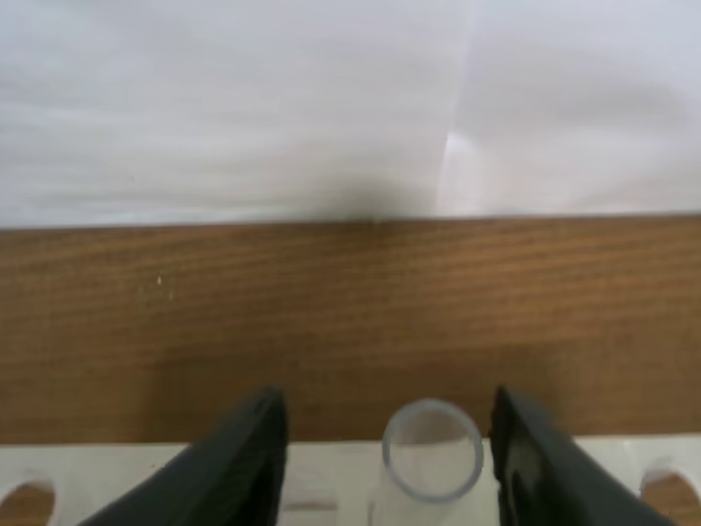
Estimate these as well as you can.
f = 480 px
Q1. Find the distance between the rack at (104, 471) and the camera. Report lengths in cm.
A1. Looks like 11.7 cm.

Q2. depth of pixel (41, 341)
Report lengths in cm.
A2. The camera is 24.8 cm from pixel (41, 341).

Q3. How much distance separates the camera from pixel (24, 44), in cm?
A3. Looks like 19.7 cm.

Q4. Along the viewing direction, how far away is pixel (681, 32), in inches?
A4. Depth: 7.2 in.

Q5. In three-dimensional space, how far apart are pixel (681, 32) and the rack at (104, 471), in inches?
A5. I'd say 9.8 in.

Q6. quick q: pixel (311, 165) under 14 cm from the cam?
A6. no

